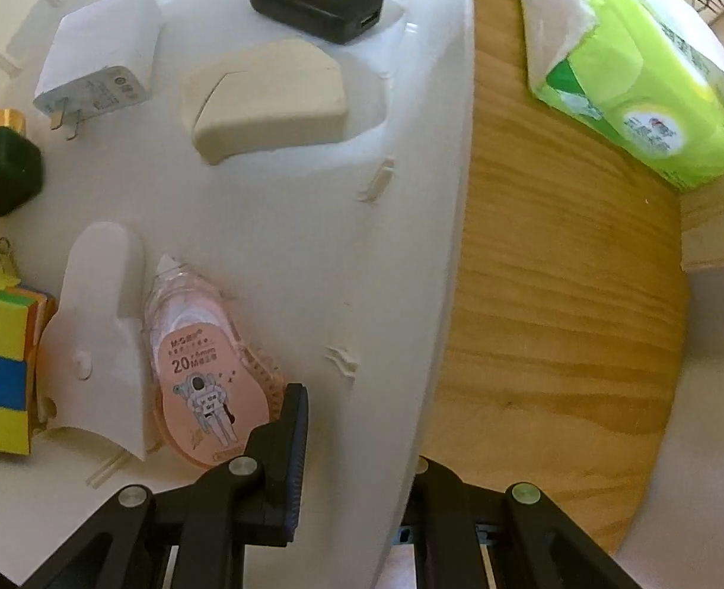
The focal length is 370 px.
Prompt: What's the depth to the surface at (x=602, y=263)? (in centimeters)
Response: 18.0cm.

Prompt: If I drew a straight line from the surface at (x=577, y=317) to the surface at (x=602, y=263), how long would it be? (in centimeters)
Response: 3.7cm.

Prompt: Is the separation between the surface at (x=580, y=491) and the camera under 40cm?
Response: Yes.

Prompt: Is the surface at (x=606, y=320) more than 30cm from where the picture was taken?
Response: No.

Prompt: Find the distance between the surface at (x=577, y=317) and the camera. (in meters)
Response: 0.177m.

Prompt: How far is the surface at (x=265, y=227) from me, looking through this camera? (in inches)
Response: 5.2in.

